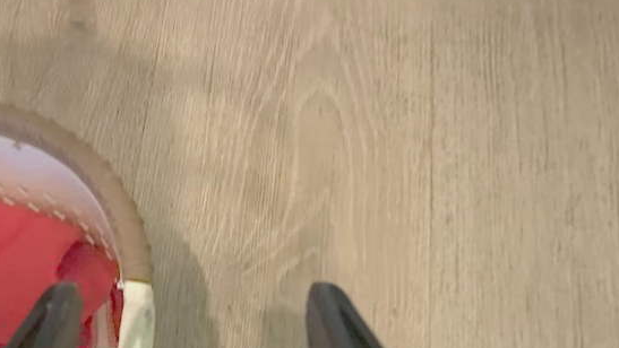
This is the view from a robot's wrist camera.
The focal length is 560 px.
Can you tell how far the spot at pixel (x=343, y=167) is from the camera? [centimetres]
36.6
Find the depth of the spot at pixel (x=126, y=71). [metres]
0.367
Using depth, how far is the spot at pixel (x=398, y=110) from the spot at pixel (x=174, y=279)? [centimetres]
18.2
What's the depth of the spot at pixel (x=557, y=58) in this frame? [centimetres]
42.1
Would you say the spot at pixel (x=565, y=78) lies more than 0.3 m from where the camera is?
yes
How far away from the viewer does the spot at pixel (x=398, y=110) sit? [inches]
15.3
